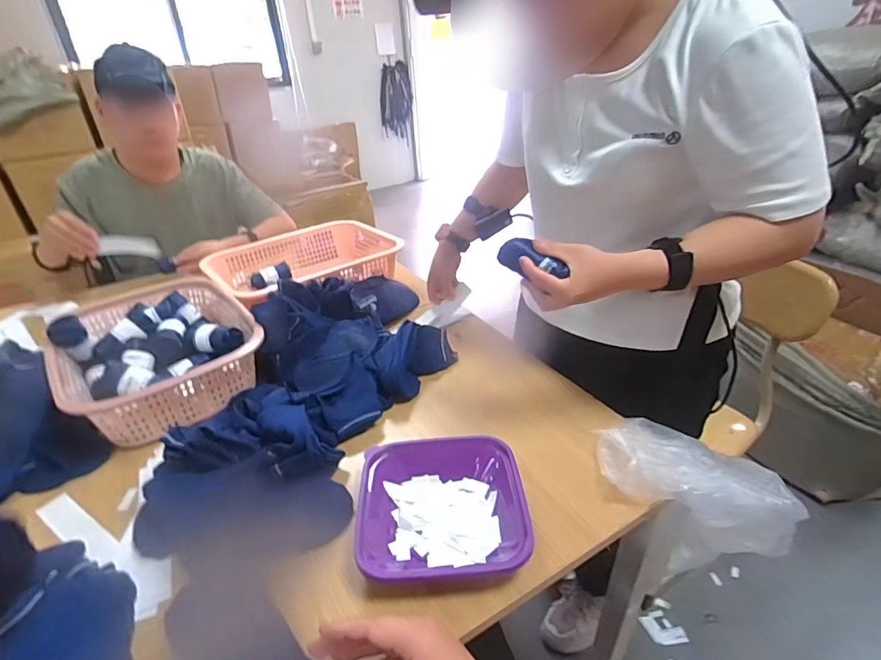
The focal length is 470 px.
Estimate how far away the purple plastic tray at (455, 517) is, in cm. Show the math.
Edges: (355, 513), (530, 513)
True size ≈ 20.4 cm
Apparent size = 530 - 355 = 175 px
Depth = focal length · true size / apparent size = 470 · 20.4 / 175 = 54.8 cm
